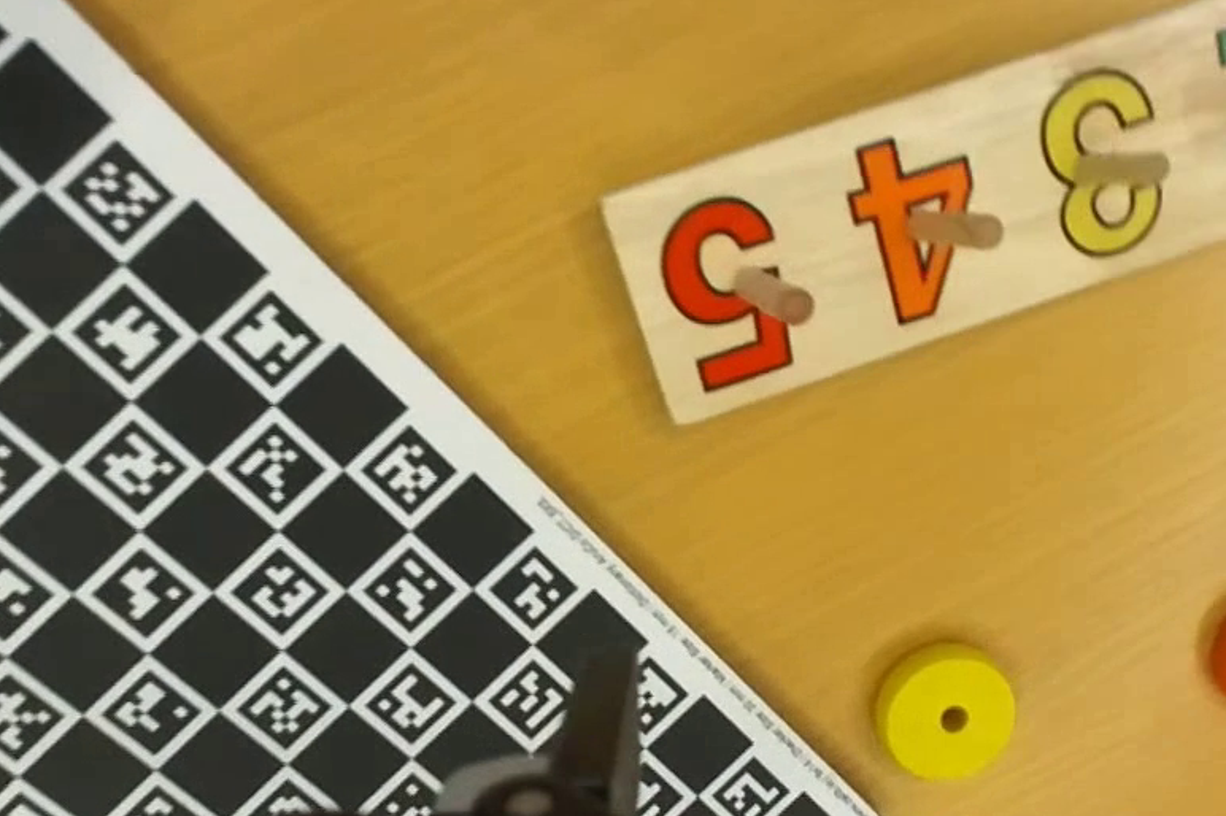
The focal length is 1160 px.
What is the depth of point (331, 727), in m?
0.27
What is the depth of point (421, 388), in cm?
25.8
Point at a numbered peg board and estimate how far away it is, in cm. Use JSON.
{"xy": [798, 207], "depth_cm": 25.7}
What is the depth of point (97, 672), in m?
0.26
